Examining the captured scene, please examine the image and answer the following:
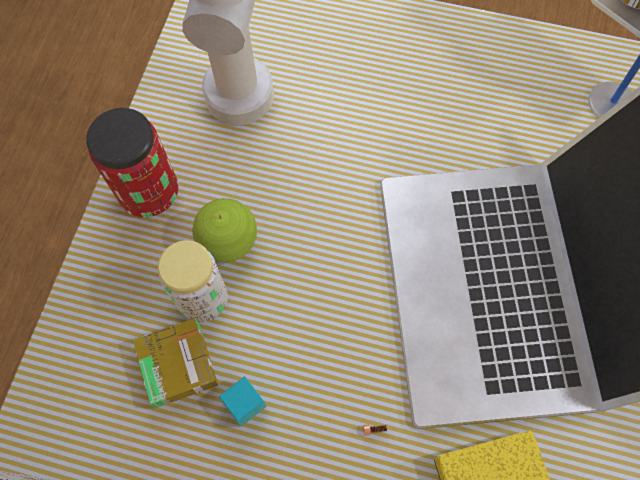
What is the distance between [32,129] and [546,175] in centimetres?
147.3

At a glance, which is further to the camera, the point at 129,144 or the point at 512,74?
the point at 512,74

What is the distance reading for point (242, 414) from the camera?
2.624ft

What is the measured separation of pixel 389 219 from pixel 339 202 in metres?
0.07

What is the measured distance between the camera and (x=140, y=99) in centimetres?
100.3

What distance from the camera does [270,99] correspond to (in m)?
0.98

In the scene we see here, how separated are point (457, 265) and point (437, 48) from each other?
33.7cm

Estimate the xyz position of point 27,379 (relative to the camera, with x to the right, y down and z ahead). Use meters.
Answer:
(-0.350, 0.167, 0.856)

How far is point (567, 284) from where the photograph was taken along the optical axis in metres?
0.88

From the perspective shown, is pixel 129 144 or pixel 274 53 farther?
pixel 274 53

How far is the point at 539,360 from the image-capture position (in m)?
0.84

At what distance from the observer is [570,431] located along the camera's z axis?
0.82 meters

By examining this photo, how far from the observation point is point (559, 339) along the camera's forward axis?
0.85 m

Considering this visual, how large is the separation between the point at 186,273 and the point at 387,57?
1.500ft

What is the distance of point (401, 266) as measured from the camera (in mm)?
891

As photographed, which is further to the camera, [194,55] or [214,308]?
[194,55]

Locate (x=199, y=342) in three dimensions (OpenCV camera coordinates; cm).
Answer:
(-14.2, 12.1, 84.2)
